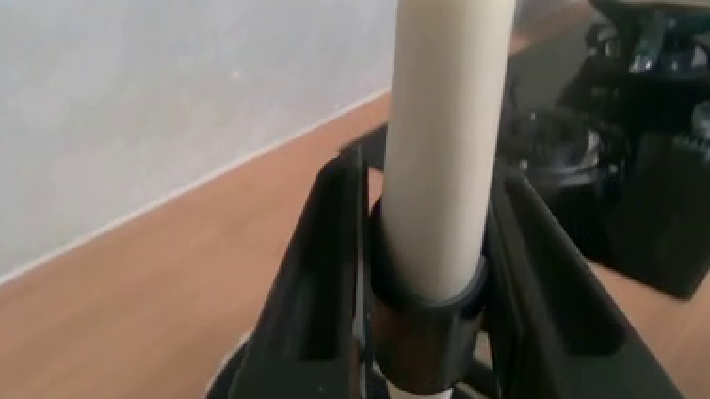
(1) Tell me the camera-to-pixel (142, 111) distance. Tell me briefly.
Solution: Roughly 0.641m.
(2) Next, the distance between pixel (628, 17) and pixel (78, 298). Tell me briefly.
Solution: Around 0.686m.
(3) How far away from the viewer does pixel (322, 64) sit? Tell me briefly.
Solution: Maybe 0.736m.
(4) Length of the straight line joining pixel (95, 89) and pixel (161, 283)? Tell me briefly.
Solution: Roughly 0.199m.
